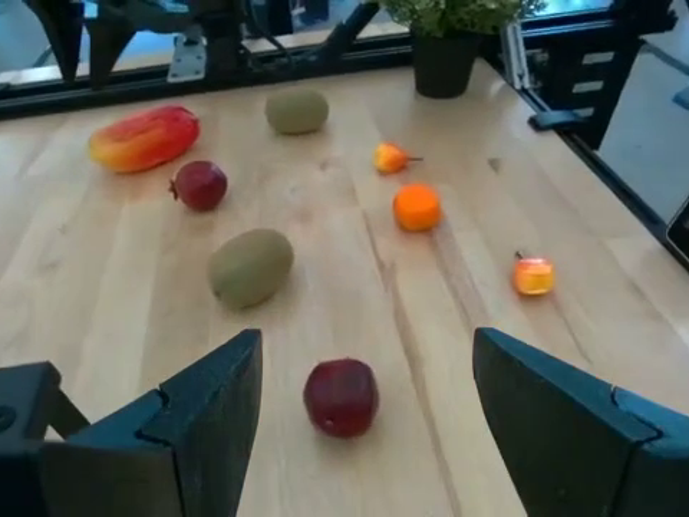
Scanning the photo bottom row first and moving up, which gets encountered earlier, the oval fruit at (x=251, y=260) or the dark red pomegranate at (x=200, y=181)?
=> the oval fruit
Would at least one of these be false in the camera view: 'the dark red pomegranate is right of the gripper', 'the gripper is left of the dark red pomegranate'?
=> yes
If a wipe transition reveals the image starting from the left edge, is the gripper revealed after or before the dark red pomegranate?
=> after
